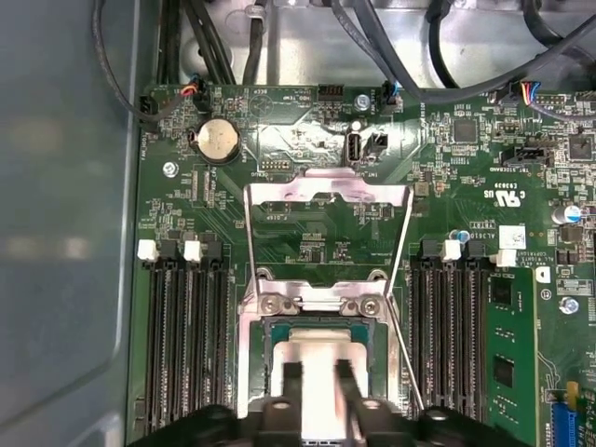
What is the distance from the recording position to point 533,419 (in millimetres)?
143

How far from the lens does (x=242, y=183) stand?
18.2 cm

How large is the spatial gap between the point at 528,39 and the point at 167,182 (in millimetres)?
209

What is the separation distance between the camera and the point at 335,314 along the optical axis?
0.173 metres

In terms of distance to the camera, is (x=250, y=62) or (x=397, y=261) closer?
(x=397, y=261)

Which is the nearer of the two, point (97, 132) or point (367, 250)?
point (97, 132)

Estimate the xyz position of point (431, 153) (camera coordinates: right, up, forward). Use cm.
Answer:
(6.7, 3.7, 18.3)

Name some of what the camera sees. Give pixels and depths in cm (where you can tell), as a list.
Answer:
- coin battery [217, 141]: 17.7 cm
- thin wire locking lever [408, 363]
- cpu cover [307, 194]
- green memory module [508, 372]: 15.4 cm

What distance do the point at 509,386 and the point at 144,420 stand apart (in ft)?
0.534

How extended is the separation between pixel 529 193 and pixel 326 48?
0.425 ft

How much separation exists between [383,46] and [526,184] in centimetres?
10.2

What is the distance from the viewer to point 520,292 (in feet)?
0.496

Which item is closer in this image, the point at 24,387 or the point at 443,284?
the point at 24,387

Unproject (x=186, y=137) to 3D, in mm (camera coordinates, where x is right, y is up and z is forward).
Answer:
(-54, 45, 184)

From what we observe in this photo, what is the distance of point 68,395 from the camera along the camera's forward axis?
0.133 m

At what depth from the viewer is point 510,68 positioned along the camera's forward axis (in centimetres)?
20.0

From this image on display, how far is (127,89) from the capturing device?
172 mm

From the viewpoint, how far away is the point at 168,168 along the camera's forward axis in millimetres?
181
